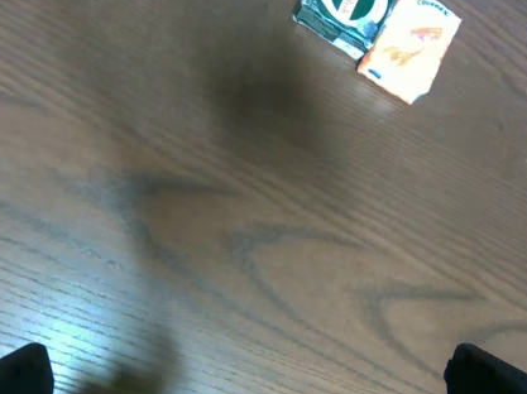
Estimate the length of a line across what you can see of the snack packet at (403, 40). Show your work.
Physical size ≈ 5.0 cm
Edges: (383, 28), (440, 62)
Apparent size = √((440 − 383)² + (62 − 28)²) = 66 px
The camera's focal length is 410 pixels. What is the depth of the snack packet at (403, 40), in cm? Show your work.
Distance from the camera = focal length × physical size ÷ apparent size = 410 × 5.0 ÷ 66 = 31.1 cm
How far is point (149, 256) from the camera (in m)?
0.271
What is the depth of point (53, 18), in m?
0.265
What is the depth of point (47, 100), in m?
0.261
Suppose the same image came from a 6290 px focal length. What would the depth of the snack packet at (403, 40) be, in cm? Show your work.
Distance from the camera = focal length × physical size ÷ apparent size = 6290 × 5.0 ÷ 66 = 476.5 cm
